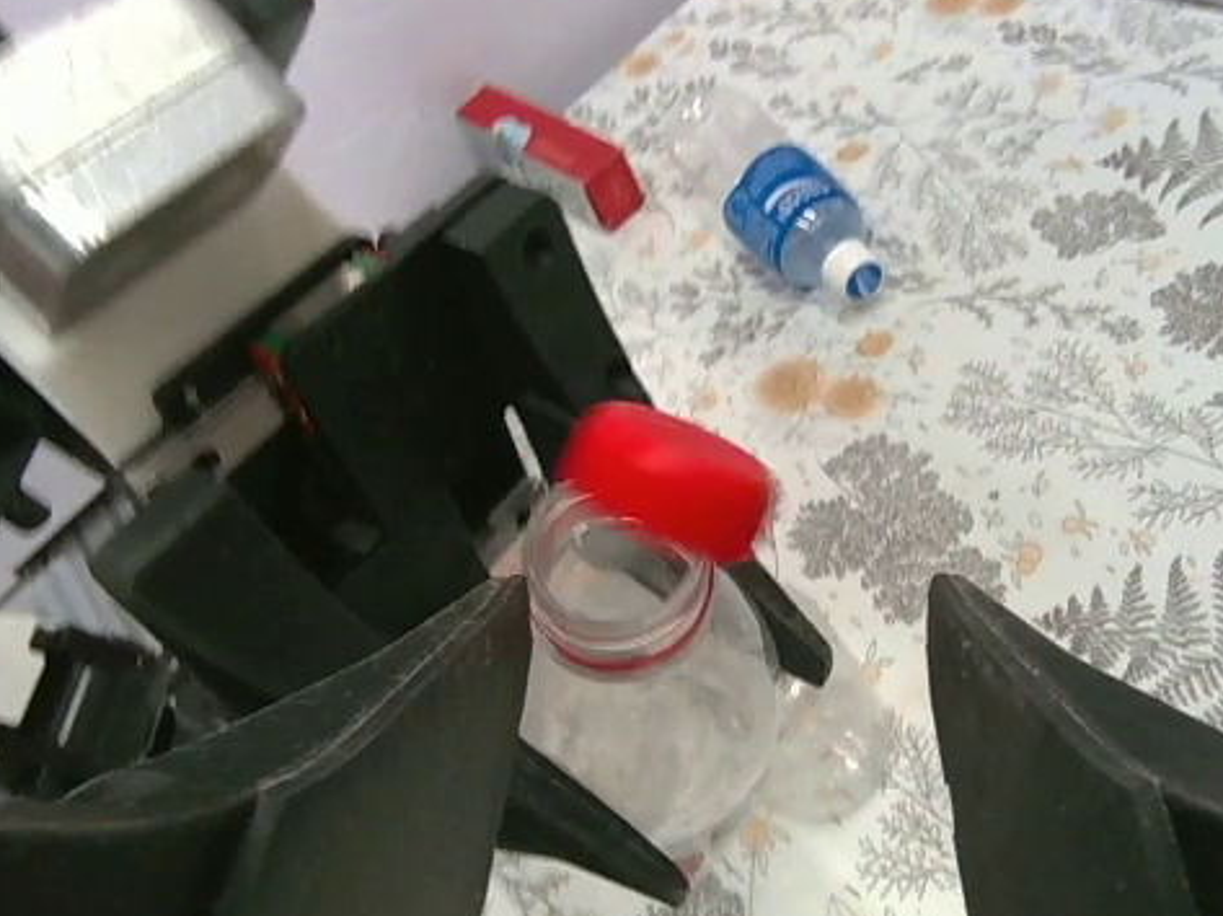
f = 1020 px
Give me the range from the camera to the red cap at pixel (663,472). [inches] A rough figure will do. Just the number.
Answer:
6
